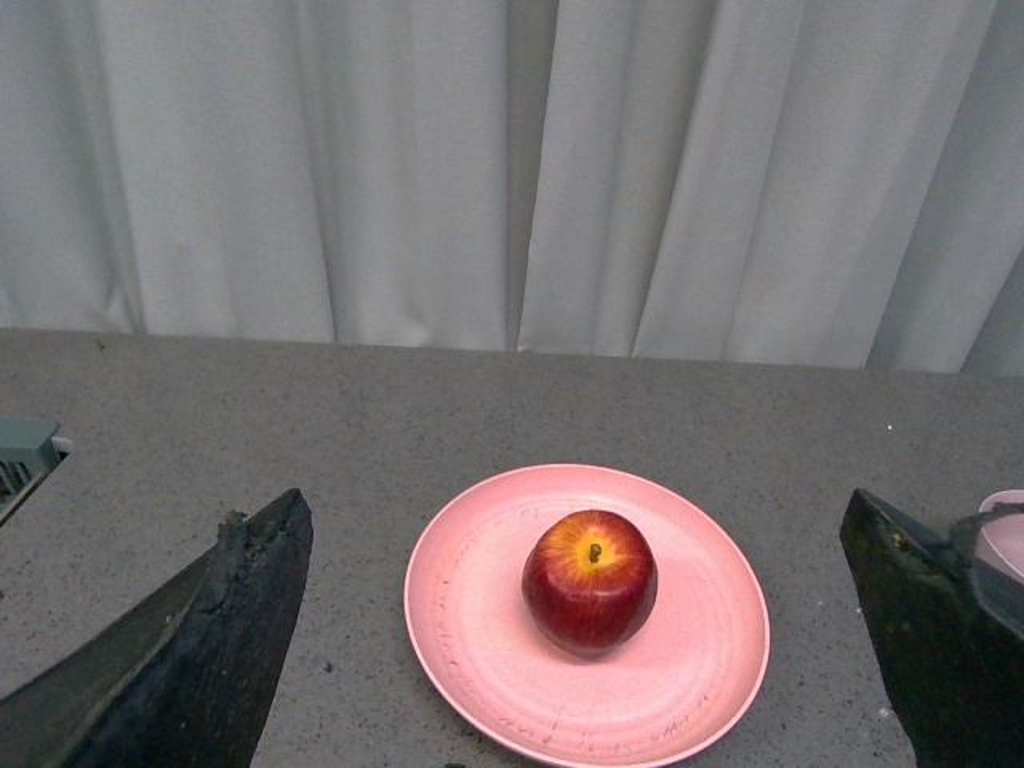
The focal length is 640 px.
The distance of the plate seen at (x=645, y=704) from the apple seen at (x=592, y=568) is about 8.7 cm.
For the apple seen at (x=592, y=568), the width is 7.7 cm.
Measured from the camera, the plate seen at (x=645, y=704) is 36.5 cm away.
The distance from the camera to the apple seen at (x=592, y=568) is 35.8 cm.
